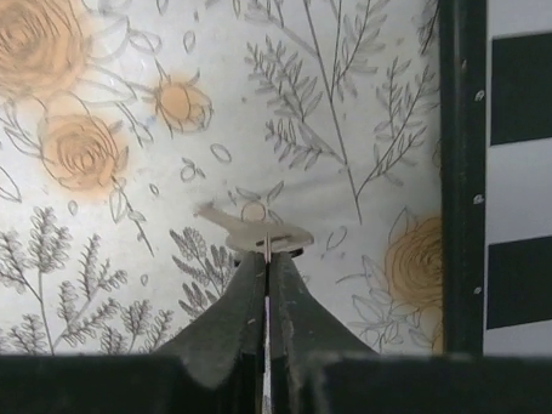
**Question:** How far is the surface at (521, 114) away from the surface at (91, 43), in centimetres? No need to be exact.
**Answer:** 14 cm

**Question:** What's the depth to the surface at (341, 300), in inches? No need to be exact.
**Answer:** 8 in

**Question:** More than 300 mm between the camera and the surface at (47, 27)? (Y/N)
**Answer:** N

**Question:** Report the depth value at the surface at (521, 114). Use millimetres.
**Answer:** 174 mm

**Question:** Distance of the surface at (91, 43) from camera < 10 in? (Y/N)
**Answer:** Y

